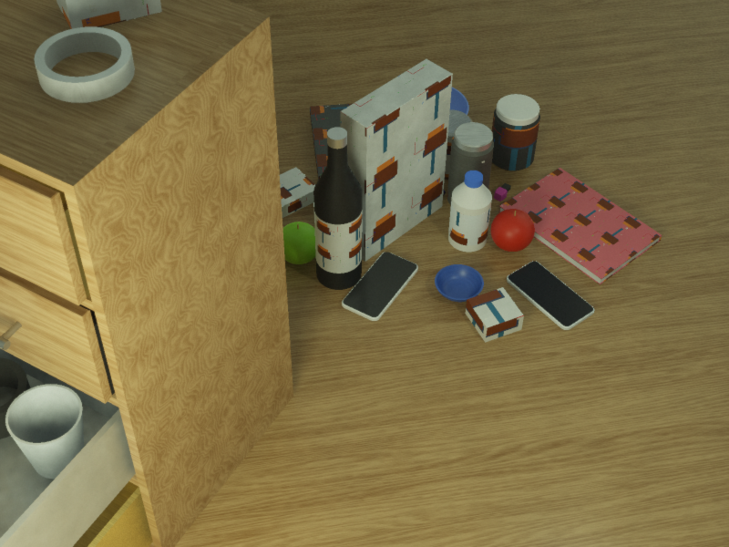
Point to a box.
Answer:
[494, 314]

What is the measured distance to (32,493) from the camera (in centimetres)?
134.5

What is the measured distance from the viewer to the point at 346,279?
181.5cm

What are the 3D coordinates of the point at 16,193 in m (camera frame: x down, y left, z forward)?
(-0.075, 0.327, 1.039)

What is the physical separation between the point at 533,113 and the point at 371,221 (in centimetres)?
38.0

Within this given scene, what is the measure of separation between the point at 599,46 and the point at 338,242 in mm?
890

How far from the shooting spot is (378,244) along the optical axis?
187.7 centimetres

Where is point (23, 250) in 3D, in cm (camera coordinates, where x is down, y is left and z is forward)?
(-2.3, 34.2, 110.5)

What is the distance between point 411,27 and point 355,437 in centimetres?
106.6

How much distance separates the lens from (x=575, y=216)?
6.351 feet

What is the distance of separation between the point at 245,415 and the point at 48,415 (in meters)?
0.285

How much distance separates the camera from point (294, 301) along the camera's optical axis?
5.944 ft

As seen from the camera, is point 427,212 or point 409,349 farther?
point 427,212

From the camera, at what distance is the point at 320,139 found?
2.068 meters

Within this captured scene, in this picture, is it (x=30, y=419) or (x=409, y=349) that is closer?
(x=30, y=419)

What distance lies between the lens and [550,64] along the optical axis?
2271 millimetres

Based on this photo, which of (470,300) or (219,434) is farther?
(470,300)

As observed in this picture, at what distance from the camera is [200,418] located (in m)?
1.421
